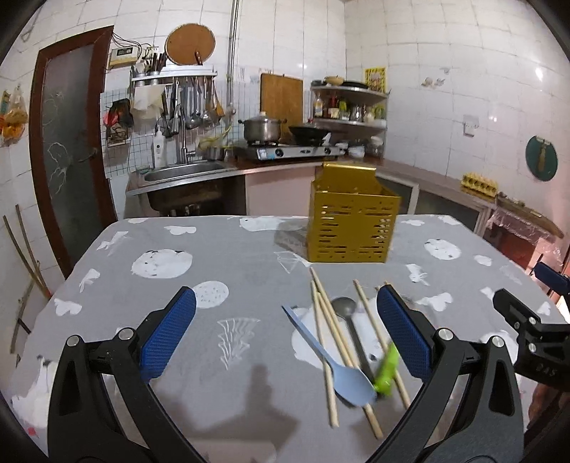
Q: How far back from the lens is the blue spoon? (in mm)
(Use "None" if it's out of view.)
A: around 175 mm
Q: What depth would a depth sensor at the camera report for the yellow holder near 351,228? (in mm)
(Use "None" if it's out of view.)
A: around 364 mm
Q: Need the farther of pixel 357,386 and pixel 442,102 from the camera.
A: pixel 442,102
